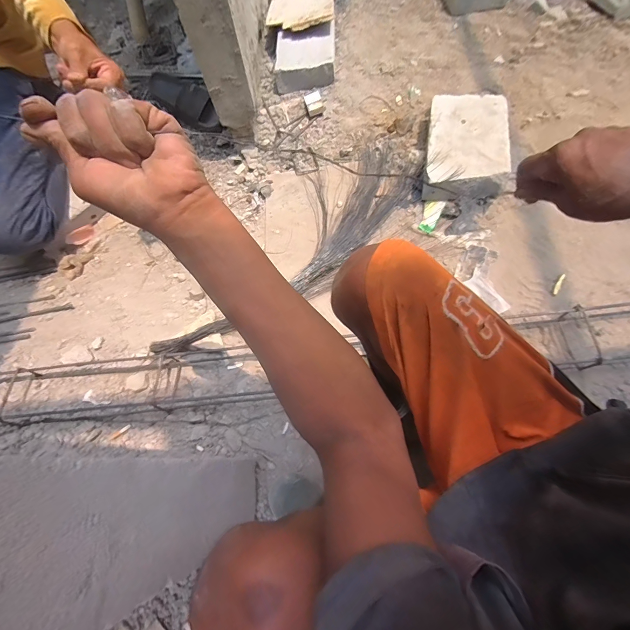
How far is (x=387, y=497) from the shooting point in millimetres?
237

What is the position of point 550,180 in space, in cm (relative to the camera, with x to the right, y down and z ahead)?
(21.2, -12.0, 29.1)

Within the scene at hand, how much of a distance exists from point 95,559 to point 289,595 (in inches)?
5.54

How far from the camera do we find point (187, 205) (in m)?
0.242

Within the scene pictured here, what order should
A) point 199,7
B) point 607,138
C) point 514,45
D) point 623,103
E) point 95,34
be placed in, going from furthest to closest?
point 95,34 → point 514,45 → point 623,103 → point 199,7 → point 607,138

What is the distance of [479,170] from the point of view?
0.796 m

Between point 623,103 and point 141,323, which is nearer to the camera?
point 141,323

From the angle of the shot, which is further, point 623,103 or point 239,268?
point 623,103

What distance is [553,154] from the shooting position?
0.282 metres

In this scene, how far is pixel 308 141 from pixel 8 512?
109.6cm

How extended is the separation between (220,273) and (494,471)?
0.365 m

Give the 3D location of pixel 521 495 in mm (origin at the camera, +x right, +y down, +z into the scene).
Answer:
(222, 194, 348)

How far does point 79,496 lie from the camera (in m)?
0.220

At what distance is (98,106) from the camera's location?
21.4 centimetres

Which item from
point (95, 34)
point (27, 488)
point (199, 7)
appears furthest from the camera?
point (95, 34)

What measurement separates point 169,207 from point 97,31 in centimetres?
169.9

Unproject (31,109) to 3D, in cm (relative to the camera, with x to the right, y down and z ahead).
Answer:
(-18.9, -13.7, 21.6)

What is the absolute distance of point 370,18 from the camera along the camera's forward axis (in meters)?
1.184

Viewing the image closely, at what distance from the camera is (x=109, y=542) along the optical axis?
9.50 inches

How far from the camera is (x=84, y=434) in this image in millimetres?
685

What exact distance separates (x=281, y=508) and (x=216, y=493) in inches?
7.90

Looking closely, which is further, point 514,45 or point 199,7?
point 514,45

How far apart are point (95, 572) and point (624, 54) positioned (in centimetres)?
163.9
